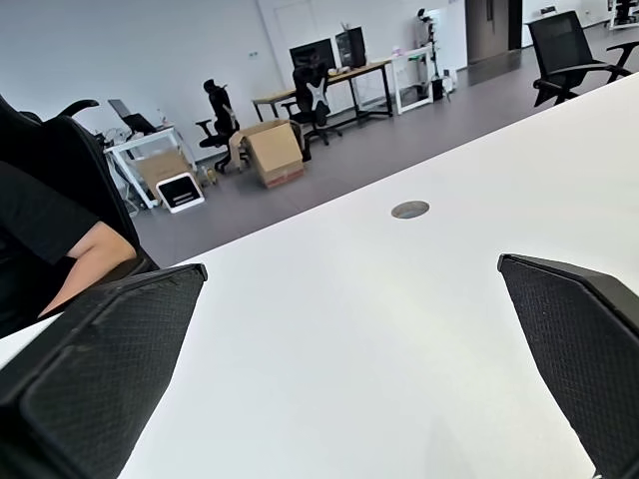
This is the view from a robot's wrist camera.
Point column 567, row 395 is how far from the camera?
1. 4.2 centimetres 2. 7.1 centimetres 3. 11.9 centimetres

2. 7.1 centimetres

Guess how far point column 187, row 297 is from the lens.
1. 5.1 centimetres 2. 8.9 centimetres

2. 8.9 centimetres

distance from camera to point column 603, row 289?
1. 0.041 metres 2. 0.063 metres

2. 0.063 metres

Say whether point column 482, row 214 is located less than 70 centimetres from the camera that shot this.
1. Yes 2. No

1. Yes

